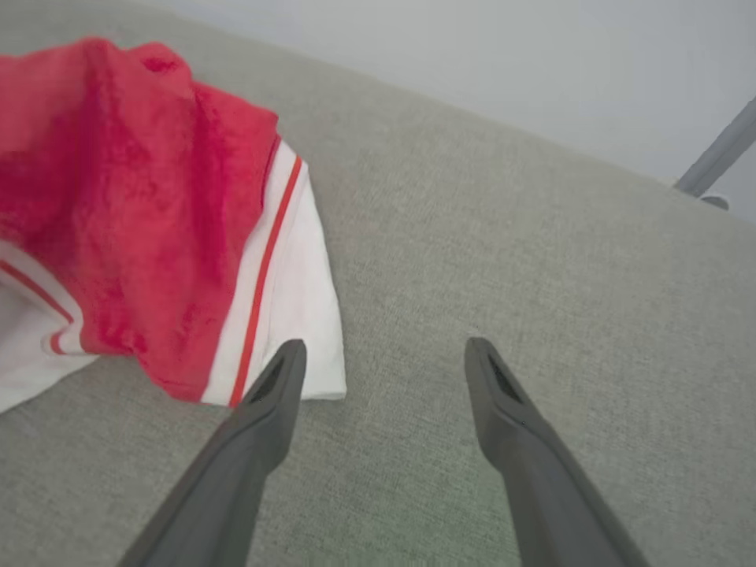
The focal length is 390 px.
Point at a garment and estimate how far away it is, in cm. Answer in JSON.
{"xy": [98, 225], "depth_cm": 15.8}
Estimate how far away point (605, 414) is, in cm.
18.6
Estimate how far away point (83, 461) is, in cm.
15.3
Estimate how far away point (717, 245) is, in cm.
27.7
